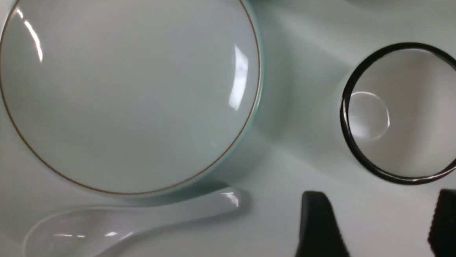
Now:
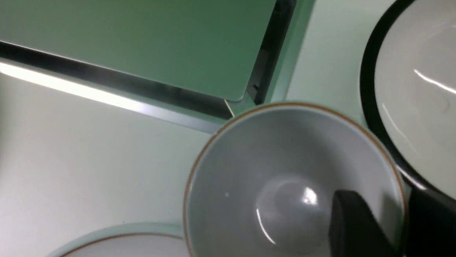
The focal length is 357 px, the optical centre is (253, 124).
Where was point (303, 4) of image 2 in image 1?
out of view
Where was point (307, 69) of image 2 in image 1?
out of view
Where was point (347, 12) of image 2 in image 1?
out of view
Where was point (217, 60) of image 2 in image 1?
out of view
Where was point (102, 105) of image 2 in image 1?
out of view
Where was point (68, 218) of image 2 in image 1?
out of view
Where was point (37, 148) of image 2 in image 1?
out of view
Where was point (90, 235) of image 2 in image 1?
out of view
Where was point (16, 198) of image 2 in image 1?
out of view
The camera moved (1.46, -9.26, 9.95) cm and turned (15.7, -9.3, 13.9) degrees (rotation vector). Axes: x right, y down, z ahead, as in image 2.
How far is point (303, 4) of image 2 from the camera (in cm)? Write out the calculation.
Match in image 1: out of view, so can't triangulate
Depth: about 22.0 cm
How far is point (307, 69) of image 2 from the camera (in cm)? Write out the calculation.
Match in image 1: out of view, so can't triangulate
Depth: about 20.9 cm
